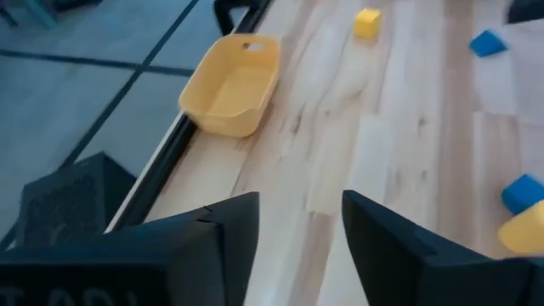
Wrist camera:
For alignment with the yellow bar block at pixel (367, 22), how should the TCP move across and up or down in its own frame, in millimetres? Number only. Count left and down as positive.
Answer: -134, -106
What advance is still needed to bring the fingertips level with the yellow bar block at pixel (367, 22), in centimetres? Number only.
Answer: 37.8
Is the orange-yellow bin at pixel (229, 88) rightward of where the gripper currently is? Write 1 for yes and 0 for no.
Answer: 0
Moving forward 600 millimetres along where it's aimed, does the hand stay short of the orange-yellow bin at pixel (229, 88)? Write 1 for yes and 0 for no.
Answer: 0
